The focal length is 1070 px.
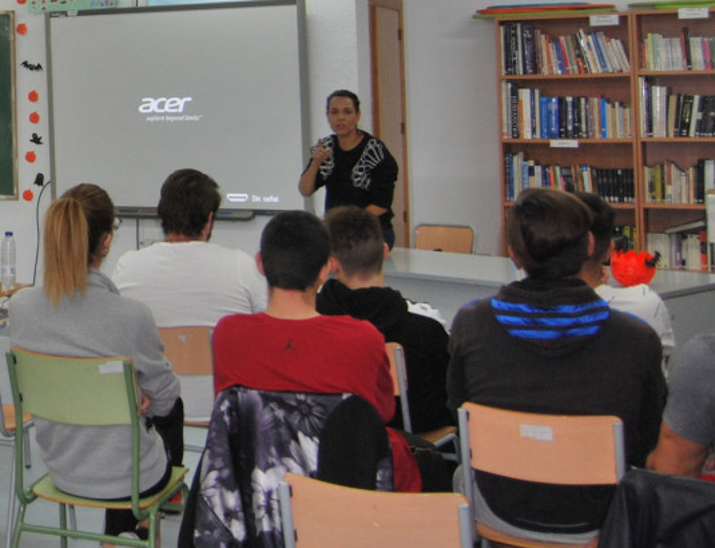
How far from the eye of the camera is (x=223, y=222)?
6606mm

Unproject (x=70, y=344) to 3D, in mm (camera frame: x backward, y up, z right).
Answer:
(-2650, -173, -708)

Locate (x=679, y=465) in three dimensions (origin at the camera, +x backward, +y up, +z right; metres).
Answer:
(-1.82, -0.33, 0.55)

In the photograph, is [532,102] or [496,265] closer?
[496,265]

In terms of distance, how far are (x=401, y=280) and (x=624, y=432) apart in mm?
2561

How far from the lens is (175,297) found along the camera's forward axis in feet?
10.8

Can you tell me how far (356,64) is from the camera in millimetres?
6220

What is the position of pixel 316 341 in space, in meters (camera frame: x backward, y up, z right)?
(-2.21, -0.14, -0.09)

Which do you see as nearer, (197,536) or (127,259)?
(197,536)

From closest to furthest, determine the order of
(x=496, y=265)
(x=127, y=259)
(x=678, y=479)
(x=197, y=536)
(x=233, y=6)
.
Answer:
(x=678, y=479), (x=197, y=536), (x=127, y=259), (x=496, y=265), (x=233, y=6)

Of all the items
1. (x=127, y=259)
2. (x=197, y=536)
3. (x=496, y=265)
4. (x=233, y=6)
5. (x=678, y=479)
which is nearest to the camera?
(x=678, y=479)

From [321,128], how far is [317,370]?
4259 millimetres

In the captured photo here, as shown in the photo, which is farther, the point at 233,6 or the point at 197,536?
the point at 233,6

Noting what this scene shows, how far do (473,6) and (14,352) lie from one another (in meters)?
4.98

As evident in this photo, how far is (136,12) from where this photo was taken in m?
6.56

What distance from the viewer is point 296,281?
228 centimetres

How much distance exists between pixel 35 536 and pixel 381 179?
253cm

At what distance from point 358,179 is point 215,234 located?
1644 millimetres

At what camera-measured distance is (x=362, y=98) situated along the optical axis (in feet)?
20.6

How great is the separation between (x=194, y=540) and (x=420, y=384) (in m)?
1.00

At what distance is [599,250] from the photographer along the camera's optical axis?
2949 mm

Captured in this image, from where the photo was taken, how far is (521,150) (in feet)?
22.7

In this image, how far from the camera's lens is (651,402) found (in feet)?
7.66
